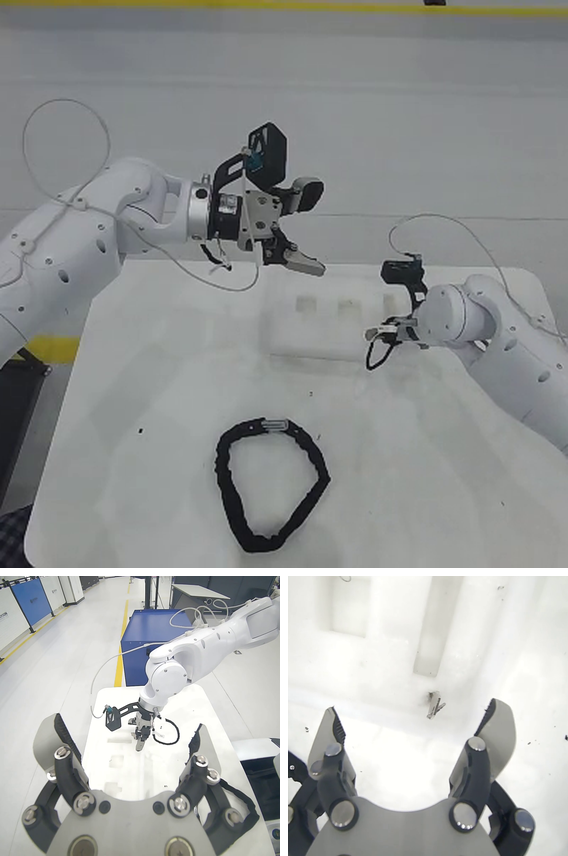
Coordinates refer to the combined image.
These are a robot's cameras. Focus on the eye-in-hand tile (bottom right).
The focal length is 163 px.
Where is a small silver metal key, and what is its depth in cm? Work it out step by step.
Position in the image: (435, 705)
Endpoints: (435, 715), (437, 691)
Apparent size = √((437 − 435)² + (715 − 691)²) = 24 px
Real size ≈ 2.3 cm
Depth = focal length × real size ÷ apparent size = 163 × 2.3 ÷ 24 = 15.6 cm
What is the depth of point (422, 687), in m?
0.159
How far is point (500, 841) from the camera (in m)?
0.065
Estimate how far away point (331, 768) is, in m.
0.080
